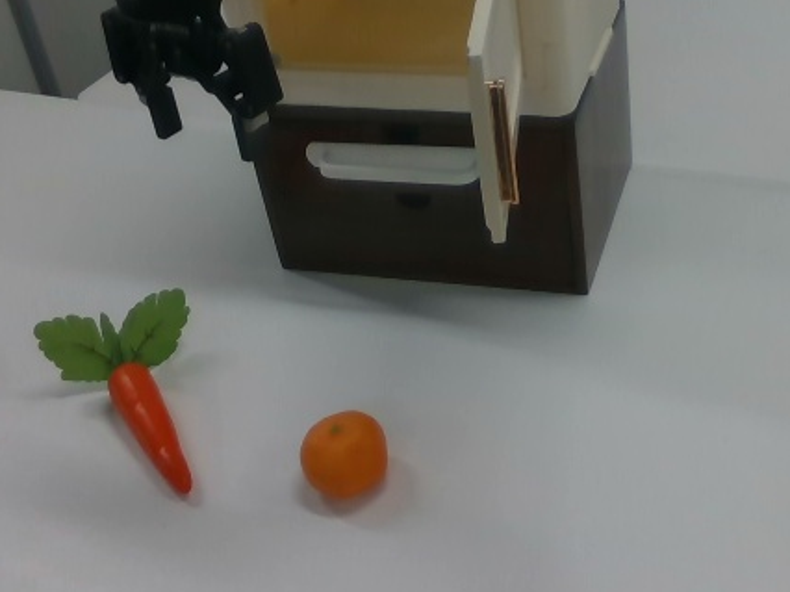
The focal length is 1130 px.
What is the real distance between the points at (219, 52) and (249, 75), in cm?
4.4
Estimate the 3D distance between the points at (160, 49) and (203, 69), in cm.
4.1
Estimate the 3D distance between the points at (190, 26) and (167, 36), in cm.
2.9
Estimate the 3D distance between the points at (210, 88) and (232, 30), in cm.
4.6
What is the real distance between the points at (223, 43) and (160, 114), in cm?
11.5
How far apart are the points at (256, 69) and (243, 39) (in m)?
0.02
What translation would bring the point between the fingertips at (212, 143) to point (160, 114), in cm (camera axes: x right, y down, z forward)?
-4.2, -2.3, 0.9
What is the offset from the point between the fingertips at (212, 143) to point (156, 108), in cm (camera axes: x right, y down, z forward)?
-4.4, -2.7, 0.5
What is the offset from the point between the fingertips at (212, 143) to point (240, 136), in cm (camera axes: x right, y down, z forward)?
3.0, -0.3, -4.4
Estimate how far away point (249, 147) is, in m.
0.82
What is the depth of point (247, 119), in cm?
80.8
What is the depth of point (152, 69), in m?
0.83
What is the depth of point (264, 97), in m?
0.79
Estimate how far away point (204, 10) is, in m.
0.78
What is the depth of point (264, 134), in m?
0.82
